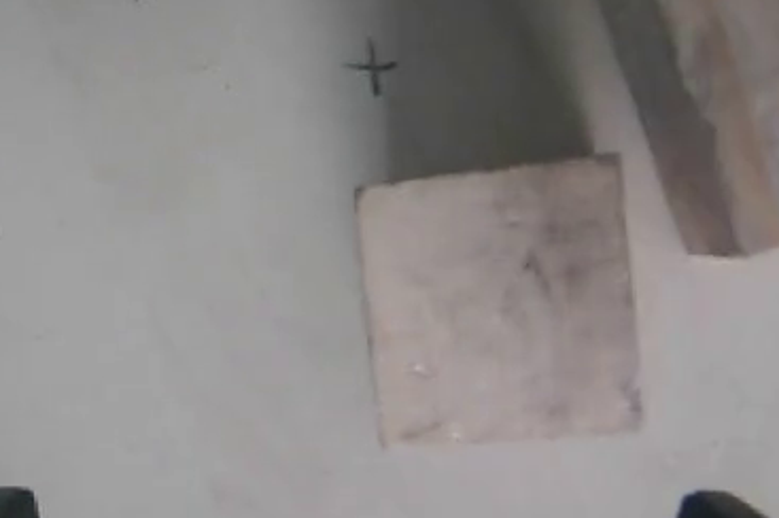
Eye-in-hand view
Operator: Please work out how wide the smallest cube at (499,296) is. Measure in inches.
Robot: roughly 1.5 inches
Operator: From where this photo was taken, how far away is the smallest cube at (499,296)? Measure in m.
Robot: roughly 0.151 metres
